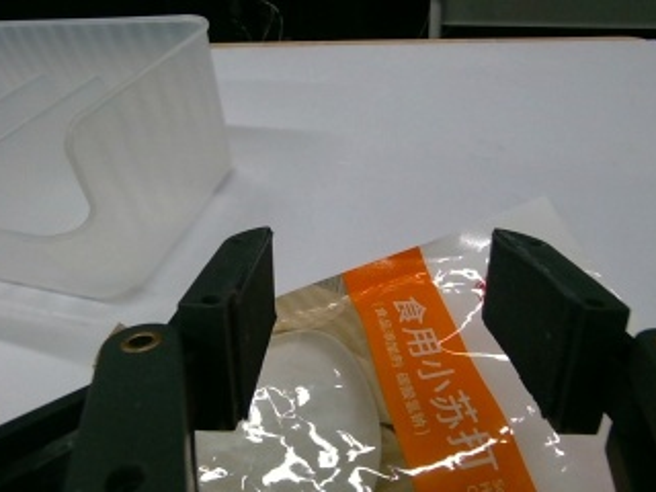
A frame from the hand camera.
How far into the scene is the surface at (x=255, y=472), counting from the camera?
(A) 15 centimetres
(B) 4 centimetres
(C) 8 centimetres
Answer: A
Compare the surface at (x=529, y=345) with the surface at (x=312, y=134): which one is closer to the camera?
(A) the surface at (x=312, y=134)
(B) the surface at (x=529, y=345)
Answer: B
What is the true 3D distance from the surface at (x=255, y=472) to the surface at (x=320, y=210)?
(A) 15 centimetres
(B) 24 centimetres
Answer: A
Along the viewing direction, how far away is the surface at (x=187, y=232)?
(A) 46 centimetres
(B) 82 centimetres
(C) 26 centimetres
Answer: C
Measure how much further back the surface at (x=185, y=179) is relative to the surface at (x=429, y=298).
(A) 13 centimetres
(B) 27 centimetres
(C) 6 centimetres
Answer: C
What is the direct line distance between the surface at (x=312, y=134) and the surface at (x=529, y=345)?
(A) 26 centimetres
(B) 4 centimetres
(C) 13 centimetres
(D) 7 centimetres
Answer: A
